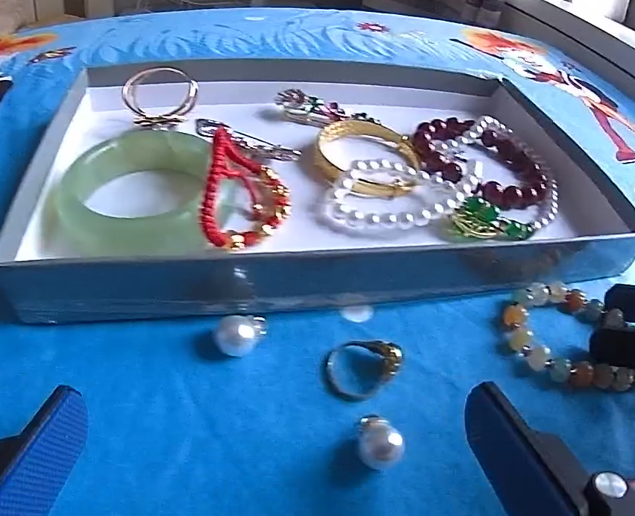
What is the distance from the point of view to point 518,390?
0.16m

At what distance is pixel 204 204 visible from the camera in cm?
16.2

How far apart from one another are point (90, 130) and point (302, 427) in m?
0.20

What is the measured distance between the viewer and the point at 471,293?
18.8 cm

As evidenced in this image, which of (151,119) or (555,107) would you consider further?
(555,107)

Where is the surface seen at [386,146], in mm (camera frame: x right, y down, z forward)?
(41, -64, 261)

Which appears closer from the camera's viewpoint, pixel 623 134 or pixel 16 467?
pixel 16 467

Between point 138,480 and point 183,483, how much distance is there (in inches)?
0.53

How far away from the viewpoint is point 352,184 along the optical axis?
214 millimetres

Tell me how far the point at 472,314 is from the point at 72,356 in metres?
0.15

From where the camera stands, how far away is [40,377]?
5.20 inches

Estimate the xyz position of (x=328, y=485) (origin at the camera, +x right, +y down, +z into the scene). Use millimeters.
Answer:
(4, 67, 124)

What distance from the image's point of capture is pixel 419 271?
165 millimetres

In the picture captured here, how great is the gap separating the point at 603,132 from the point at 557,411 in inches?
12.96

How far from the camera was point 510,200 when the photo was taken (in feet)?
0.75

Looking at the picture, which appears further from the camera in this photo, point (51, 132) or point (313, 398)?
point (51, 132)

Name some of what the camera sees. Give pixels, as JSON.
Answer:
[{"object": "gold bangle", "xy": [365, 148]}, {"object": "jade bangle", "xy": [130, 200]}, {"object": "red cord bracelet", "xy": [238, 200]}]

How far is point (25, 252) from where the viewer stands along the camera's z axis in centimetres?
14.8
